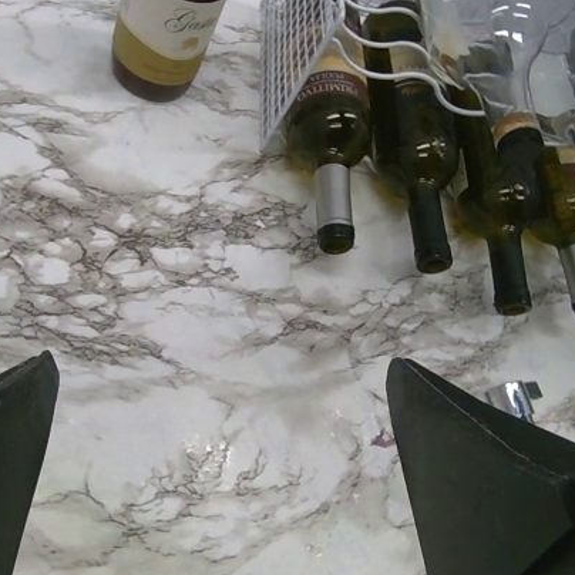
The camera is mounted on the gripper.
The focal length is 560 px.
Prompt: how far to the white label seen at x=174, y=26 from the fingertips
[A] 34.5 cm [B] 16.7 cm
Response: A

